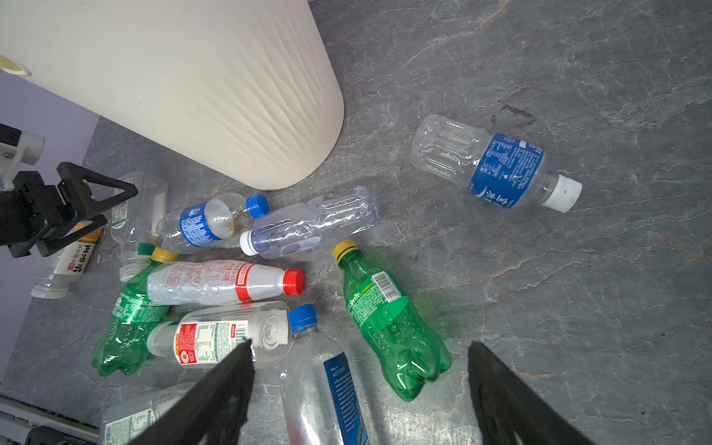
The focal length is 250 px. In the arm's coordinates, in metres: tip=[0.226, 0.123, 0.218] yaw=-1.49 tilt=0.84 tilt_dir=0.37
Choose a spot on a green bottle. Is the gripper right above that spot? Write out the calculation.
Green bottle: pixel (411, 351)
Spot straight below the gripper: (406, 325)
Offset right in the picture ≈ 0.004 m
Offset up in the picture ≈ -0.018 m
Picture right, in the arm's axes = (cos(yaw), sin(yaw)) = (cos(-1.49), sin(-1.49)) = (0.081, -0.997)
Picture up, in the arm's axes = (-sin(yaw), cos(yaw)) = (0.997, 0.081)
Move = offset right × picture right + offset up × picture up = 0.004 × (0.081, -0.997) + (-0.018) × (0.997, 0.081) = (-0.018, -0.005) m
Target = tip + move = (0.226, 0.123) + (-0.018, -0.005) = (0.208, 0.118) m
Length of the move = √((-0.018)² + (-0.005)²) = 0.019 m
Lined up (within 0.02 m)? 0.019 < 0.02, so yes
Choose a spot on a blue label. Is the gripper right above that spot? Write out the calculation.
Blue label: pixel (510, 161)
Spot straight below the gripper: (406, 325)
Offset right in the picture ≈ 0.107 m
Offset up in the picture ≈ 0.138 m
Picture right, in the arm's axes = (cos(yaw), sin(yaw)) = (cos(-1.49), sin(-1.49)) = (0.081, -0.997)
Picture up, in the arm's axes = (-sin(yaw), cos(yaw)) = (0.997, 0.081)
Move = offset right × picture right + offset up × picture up = 0.107 × (0.081, -0.997) + 0.138 × (0.997, 0.081) = (0.146, -0.096) m
Target = tip + move = (0.226, 0.123) + (0.146, -0.096) = (0.372, 0.027) m
Length of the move = √(0.146² + (-0.096)²) = 0.175 m
Lined up (within 0.02 m)? 0.175 ≥ 0.02, so no
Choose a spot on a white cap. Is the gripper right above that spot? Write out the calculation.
White cap: pixel (567, 190)
Spot straight below the gripper: (406, 325)
Offset right in the picture ≈ 0.154 m
Offset up in the picture ≈ 0.111 m
Picture right, in the arm's axes = (cos(yaw), sin(yaw)) = (cos(-1.49), sin(-1.49)) = (0.081, -0.997)
Picture up, in the arm's axes = (-sin(yaw), cos(yaw)) = (0.997, 0.081)
Move = offset right × picture right + offset up × picture up = 0.154 × (0.081, -0.997) + 0.111 × (0.997, 0.081) = (0.123, -0.145) m
Target = tip + move = (0.226, 0.123) + (0.123, -0.145) = (0.349, -0.022) m
Length of the move = √(0.123² + (-0.145)²) = 0.190 m
Lined up (within 0.02 m)? 0.190 ≥ 0.02, so no
